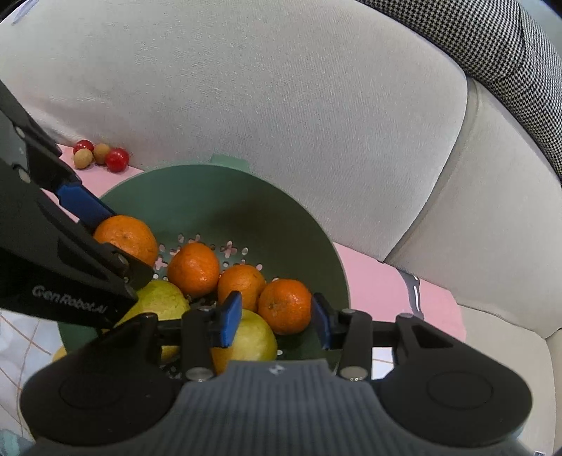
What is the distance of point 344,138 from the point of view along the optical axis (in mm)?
255

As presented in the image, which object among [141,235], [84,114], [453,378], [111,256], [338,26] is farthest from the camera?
[84,114]

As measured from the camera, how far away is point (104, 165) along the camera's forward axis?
273 millimetres

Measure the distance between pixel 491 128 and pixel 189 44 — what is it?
373 mm

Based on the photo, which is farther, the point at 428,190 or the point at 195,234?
the point at 428,190

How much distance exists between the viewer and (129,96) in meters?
0.241

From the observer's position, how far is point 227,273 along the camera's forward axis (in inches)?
8.39

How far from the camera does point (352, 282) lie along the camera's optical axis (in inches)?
11.21

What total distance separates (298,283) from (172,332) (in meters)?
0.131

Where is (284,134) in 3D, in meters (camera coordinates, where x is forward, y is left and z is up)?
(0.259, -0.001, 0.108)

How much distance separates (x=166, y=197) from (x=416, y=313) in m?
0.301

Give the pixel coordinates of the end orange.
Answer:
[285,305]

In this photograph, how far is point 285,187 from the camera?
287 mm

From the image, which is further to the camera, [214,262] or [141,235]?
[214,262]

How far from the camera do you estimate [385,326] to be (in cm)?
8.9

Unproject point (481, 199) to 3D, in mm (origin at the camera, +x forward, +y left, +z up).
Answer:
(265, -252, 51)

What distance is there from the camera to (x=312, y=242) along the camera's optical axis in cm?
21.4

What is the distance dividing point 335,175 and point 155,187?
0.598 ft
